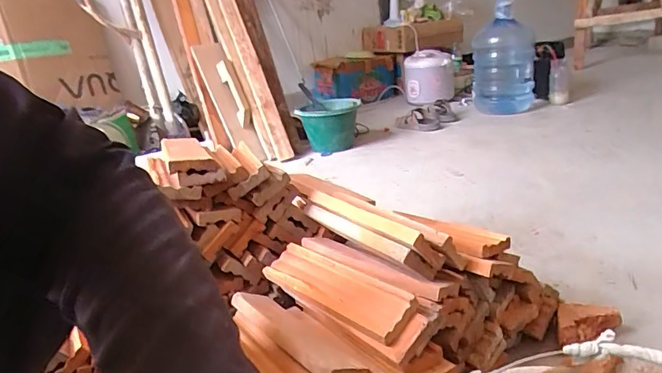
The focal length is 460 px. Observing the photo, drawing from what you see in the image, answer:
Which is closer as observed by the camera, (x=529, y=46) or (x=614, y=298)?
(x=614, y=298)

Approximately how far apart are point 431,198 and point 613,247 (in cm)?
58.0

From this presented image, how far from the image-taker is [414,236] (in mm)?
517

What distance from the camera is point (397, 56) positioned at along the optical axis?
2.642 meters

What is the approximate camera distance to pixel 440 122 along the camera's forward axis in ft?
6.601

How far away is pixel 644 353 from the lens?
38.7 cm

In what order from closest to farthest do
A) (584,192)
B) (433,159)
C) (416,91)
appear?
(584,192) → (433,159) → (416,91)

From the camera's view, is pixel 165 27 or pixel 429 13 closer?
pixel 165 27

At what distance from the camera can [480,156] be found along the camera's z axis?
1506 millimetres

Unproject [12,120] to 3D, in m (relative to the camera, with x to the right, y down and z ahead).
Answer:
(-0.176, -0.036, 0.255)

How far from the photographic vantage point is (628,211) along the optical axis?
3.249 feet

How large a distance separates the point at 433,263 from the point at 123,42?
1.859 meters

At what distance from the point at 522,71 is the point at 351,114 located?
82.6cm

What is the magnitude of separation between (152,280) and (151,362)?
41 mm

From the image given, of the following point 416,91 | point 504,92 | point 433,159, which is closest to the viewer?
point 433,159

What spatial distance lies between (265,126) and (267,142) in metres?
0.064

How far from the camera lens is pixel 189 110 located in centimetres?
203.7

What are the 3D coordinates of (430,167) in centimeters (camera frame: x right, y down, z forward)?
(32.1, -6.1, 149.4)

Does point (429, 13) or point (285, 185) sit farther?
point (429, 13)

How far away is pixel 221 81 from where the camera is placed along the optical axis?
1.784 m

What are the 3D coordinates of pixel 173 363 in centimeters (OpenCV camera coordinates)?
(-7.7, 8.7, 22.7)

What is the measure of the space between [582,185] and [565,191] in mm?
44

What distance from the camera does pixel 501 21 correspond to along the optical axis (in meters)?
2.073
